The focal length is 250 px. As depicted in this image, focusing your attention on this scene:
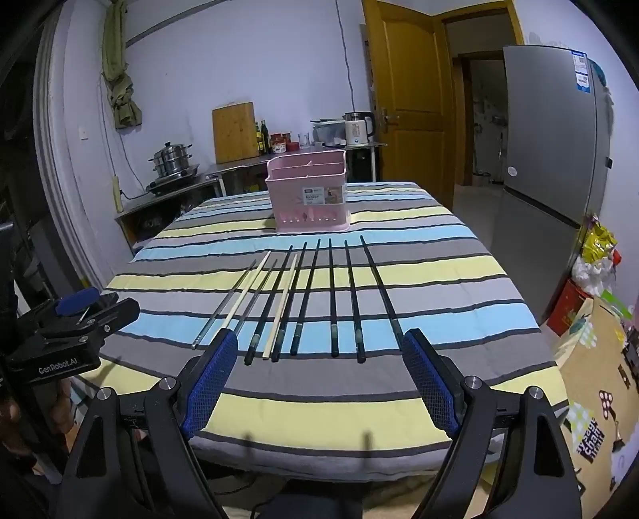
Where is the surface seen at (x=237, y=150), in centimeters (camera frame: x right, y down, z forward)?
(-59.4, -86.3, 159.5)

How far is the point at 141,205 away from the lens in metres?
1.195

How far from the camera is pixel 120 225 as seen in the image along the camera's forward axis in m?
1.192

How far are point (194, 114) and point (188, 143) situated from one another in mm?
232

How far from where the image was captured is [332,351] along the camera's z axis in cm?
23.8

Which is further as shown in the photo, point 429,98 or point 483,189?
point 483,189

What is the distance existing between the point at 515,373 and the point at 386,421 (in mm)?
142

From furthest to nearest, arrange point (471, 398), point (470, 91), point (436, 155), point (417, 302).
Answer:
point (470, 91)
point (436, 155)
point (417, 302)
point (471, 398)

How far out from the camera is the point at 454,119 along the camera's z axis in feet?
5.337

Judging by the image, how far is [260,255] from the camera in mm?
414

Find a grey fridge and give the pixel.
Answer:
(555, 132)

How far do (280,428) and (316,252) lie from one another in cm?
27.4

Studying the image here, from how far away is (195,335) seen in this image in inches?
10.70

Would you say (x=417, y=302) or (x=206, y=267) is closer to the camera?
(x=417, y=302)

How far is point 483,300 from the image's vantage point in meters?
0.257

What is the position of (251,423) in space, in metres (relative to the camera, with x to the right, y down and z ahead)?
(-0.057, 0.135, 0.178)

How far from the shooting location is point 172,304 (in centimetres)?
32.8

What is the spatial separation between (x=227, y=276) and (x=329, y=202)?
0.220 metres
